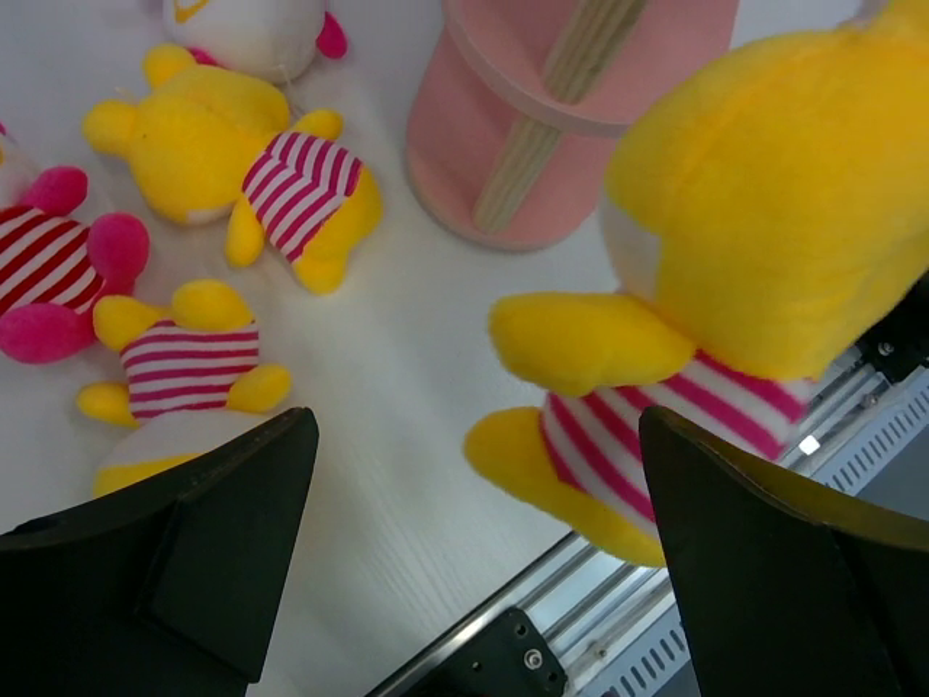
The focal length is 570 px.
Prompt: Would advancing the gripper 56 centimetres along its pointing direction leave the fingertips short of the point level with the smaller yellow toy at (276,174)?
Response: No.

Prompt: Look at the big yellow toy at (755,217): is the smaller yellow toy at (276,174) to its left or its right in the photo?
Response: left

Prompt: which direction does the pink-legged toy at (51,275) need to be dragged to reach the big yellow toy at (755,217), right or left?
Response: right

Prompt: If the smaller yellow toy at (276,174) were pushed to the big yellow toy at (755,217), would it move closer to the viewer or farther from the viewer?
Response: closer

